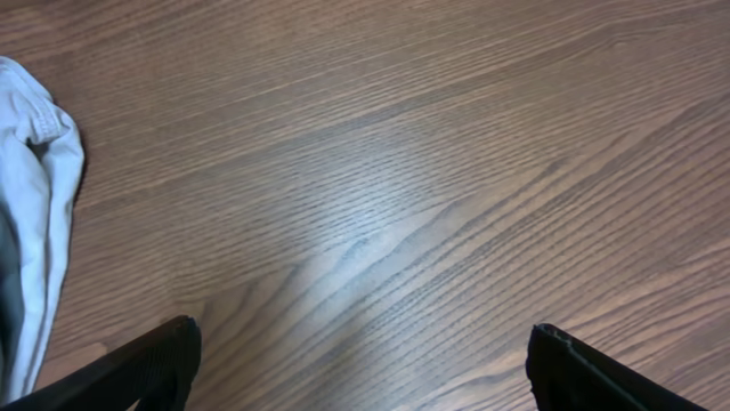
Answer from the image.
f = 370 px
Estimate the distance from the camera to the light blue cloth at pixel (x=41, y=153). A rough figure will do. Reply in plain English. In camera coordinates, the light blue cloth at pixel (x=41, y=153) has a depth of 24 cm.
